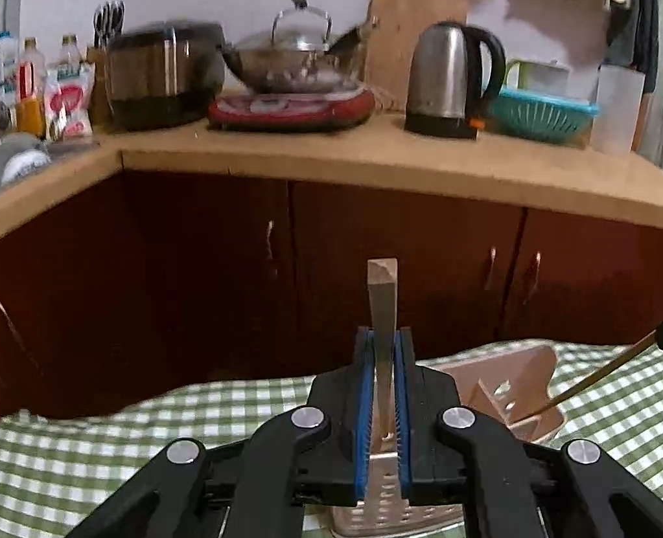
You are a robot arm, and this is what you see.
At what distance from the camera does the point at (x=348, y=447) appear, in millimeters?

Roughly 79 mm.

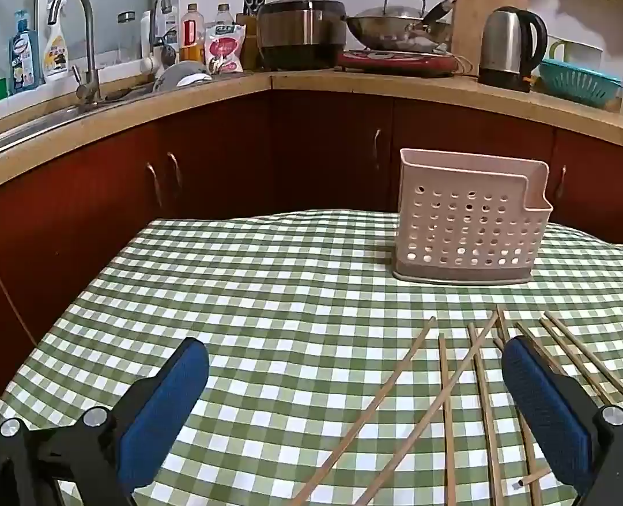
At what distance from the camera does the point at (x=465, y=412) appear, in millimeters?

Roughly 257 mm.

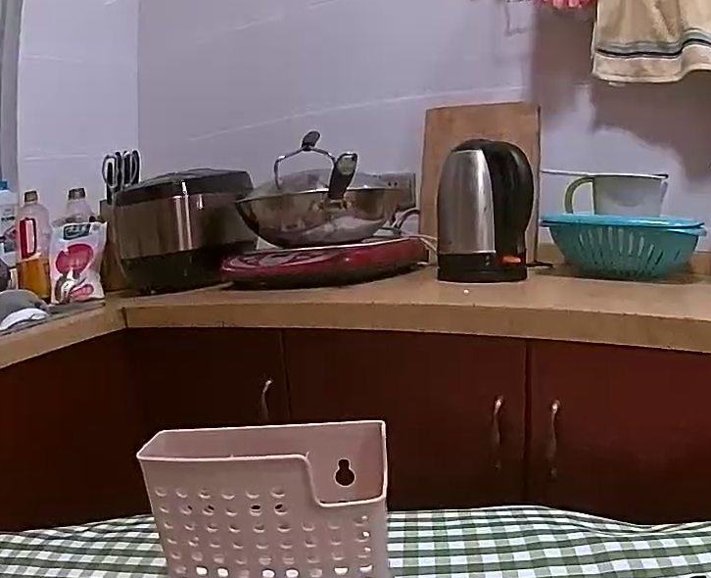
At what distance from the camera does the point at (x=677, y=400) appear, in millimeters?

Roughly 624 mm.

